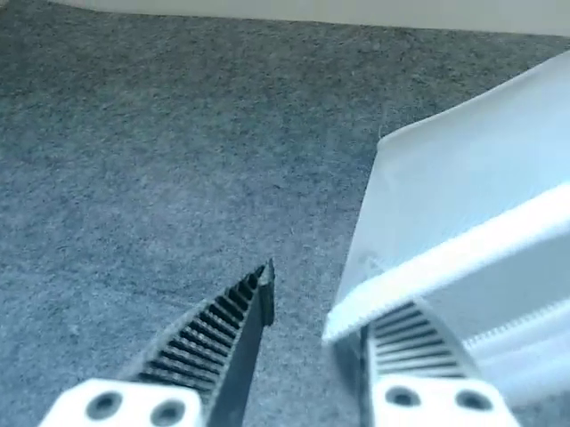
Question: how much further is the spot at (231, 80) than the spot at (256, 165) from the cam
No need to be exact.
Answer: Approximately 6 cm

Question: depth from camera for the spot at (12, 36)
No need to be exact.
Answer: Approximately 42 cm

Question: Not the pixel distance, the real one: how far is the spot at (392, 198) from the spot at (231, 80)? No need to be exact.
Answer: Approximately 18 cm

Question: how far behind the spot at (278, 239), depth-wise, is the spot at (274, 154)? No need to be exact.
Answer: Approximately 4 cm

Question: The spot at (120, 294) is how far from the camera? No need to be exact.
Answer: Approximately 24 cm

